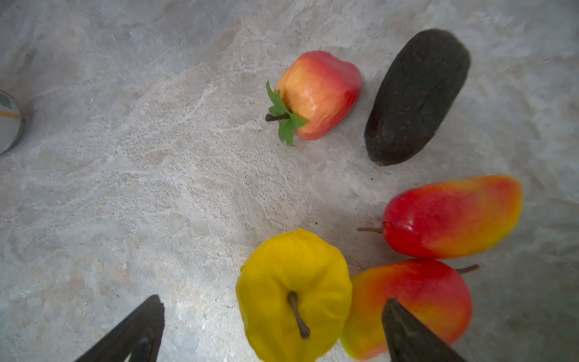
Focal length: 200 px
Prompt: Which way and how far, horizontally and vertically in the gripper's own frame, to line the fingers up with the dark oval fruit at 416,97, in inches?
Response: right by 3.6 inches and up by 3.1 inches

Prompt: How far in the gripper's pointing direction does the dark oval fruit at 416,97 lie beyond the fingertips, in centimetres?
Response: 8.4 centimetres

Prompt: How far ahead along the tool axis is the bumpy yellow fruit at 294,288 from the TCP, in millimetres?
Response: 9 millimetres

